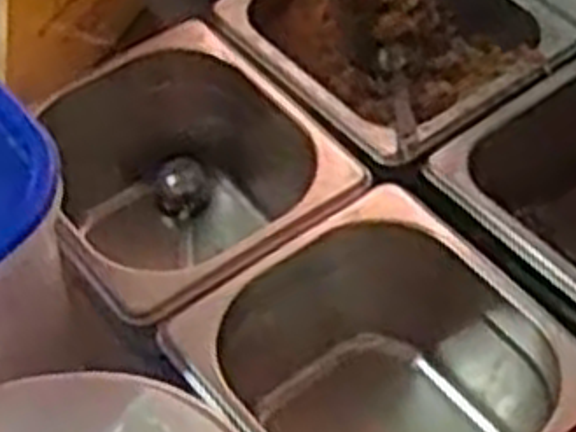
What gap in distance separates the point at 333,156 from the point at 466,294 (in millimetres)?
106

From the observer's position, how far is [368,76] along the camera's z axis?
74.5cm

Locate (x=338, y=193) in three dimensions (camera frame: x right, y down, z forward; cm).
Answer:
(2.7, -1.2, 67.2)

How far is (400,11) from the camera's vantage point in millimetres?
798

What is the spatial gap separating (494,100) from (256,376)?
0.204m

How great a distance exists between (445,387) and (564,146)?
15.9cm

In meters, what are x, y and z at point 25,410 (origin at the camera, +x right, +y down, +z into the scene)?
(-0.123, 0.091, 0.593)

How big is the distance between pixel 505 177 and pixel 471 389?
0.432ft

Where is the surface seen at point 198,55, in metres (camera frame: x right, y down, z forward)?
(-0.053, -0.095, 0.744)

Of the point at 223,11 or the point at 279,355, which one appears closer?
the point at 279,355

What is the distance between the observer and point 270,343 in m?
0.688

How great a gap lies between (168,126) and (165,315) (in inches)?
7.44

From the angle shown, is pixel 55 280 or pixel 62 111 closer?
pixel 55 280

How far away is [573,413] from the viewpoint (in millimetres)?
584

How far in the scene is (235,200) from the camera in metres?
0.799

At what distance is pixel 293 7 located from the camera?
76.2 cm

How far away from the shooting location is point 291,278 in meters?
0.665

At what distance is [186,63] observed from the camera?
29.49 inches

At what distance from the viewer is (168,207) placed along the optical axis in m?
0.782

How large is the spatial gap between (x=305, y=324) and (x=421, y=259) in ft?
0.236

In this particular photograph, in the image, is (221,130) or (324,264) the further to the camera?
(221,130)
